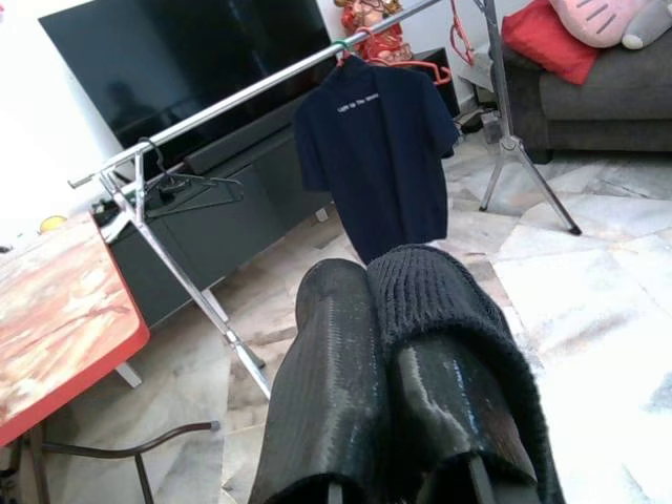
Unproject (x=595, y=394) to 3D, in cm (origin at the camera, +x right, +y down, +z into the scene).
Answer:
(56.3, 31.5, 93.6)

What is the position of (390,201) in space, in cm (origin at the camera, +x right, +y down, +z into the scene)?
(14.0, -14.3, 121.3)

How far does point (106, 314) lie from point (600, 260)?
1.260 meters

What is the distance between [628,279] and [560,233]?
0.294m

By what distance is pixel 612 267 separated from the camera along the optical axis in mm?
1194

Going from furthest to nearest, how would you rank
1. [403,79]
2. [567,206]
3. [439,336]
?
1. [567,206]
2. [403,79]
3. [439,336]

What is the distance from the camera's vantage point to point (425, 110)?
1034mm

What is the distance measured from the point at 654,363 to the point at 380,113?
86.0 cm

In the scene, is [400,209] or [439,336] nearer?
[439,336]

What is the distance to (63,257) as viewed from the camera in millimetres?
830

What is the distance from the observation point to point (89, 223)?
1.004 metres

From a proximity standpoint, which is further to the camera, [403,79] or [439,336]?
[403,79]

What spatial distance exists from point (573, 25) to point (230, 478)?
1.694 m

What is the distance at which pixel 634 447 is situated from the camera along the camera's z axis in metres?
0.842

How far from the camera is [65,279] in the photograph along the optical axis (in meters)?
0.706

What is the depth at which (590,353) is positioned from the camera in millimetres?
1010

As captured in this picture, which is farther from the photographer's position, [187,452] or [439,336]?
[187,452]

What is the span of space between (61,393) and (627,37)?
1700 mm

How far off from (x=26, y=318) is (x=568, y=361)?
3.573 feet

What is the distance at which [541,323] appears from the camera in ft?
3.683

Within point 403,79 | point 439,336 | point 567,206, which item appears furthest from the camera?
point 567,206

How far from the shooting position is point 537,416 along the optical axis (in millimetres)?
64

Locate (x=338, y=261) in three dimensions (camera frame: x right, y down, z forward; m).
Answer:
(0.000, 0.002, 0.091)
